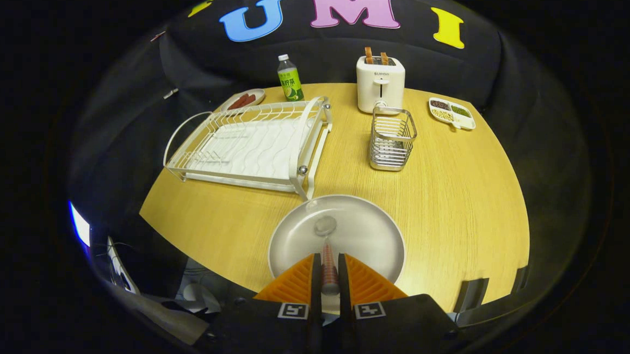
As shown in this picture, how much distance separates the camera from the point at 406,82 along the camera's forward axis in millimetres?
598

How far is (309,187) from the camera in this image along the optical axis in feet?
1.020

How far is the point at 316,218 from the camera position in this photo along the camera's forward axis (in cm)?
27.3

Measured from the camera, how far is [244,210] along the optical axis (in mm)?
320

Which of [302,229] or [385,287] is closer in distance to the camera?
[385,287]

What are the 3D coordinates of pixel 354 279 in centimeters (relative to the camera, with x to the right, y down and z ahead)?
(2.3, 7.4, 9.3)

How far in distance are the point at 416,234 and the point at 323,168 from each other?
0.220m

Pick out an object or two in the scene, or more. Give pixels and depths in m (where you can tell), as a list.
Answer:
- white dish rack (251, 144): 0.429 m
- wire basket (393, 138)
- white toaster (380, 84): 0.337 m
- spoon (327, 242)
- divided snack tray (451, 113): 0.385 m
- grey round plate (359, 239): 0.243 m

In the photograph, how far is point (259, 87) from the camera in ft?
2.506

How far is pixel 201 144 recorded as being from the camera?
507 millimetres

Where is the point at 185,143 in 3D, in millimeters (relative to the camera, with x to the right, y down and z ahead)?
(-384, -117, 417)

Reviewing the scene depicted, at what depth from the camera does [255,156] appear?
0.397m

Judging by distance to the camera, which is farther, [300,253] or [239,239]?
[239,239]

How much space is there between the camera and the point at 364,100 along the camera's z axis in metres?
0.414

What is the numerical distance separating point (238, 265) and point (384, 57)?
2.068ft

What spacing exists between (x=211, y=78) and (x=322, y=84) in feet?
2.071

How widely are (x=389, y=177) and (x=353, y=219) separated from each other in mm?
118

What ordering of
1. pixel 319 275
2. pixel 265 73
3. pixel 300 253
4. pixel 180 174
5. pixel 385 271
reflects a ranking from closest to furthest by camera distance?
1. pixel 319 275
2. pixel 385 271
3. pixel 300 253
4. pixel 180 174
5. pixel 265 73
